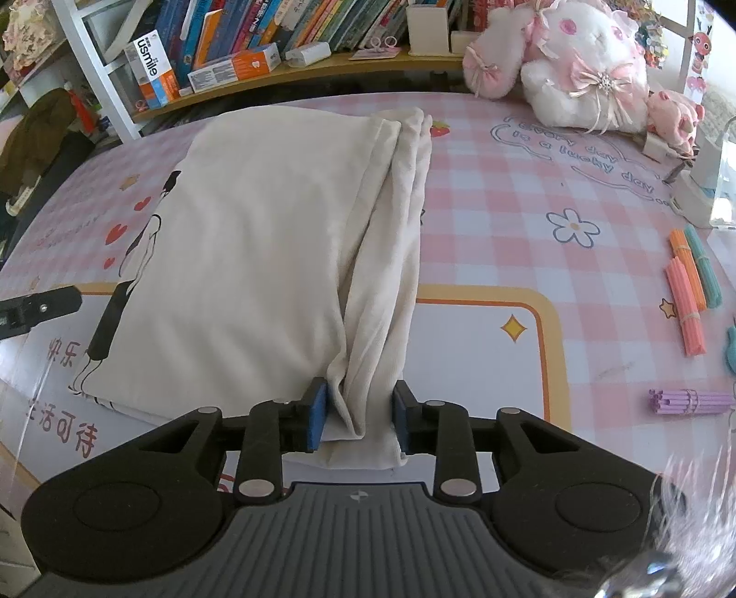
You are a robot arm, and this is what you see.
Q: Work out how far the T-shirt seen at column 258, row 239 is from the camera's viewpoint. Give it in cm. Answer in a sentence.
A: Looking through the camera, the T-shirt seen at column 258, row 239 is about 22.5 cm away.
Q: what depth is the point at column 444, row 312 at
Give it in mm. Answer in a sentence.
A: The camera is separated from the point at column 444, row 312 by 195 mm.
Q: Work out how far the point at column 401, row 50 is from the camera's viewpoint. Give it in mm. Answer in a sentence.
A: The range from the camera to the point at column 401, row 50 is 384 mm.
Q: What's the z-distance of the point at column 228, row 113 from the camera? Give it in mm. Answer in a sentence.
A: The point at column 228, row 113 is at a depth of 324 mm.
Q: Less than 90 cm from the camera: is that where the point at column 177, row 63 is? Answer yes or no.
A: Yes
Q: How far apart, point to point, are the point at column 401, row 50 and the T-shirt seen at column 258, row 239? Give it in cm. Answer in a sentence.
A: The point at column 401, row 50 and the T-shirt seen at column 258, row 239 are 37.7 cm apart.
